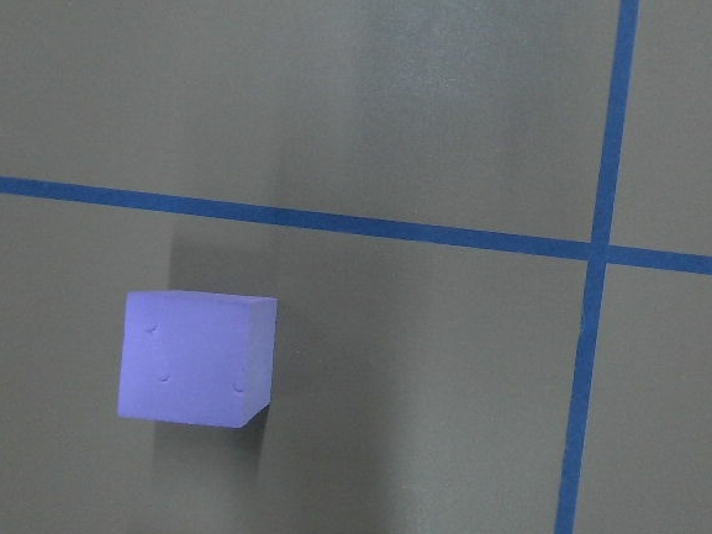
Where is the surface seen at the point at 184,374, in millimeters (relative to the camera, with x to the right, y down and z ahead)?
(-82, 51, 273)

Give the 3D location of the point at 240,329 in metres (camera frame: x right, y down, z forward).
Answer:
(-0.055, 0.030, 0.271)

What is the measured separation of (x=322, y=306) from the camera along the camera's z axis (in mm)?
329

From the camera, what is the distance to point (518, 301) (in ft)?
1.050

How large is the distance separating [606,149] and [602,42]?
0.198ft

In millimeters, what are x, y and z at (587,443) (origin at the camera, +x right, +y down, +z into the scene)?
(129, 99, 316)

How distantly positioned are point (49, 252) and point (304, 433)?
0.613 feet

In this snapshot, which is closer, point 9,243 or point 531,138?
point 531,138

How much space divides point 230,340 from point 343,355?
79mm

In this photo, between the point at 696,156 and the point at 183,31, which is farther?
the point at 183,31

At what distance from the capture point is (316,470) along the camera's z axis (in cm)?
32.7

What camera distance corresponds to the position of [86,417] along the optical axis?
339mm

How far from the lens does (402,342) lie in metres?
0.325

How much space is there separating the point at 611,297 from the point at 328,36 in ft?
0.719

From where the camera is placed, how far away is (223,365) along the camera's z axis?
0.890 ft

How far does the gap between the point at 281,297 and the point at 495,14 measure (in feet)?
0.665

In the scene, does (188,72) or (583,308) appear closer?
(583,308)

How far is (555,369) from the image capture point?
0.318 meters

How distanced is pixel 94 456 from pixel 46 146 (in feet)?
0.619

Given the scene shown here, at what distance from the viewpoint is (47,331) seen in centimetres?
34.2

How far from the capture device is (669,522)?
0.311 metres
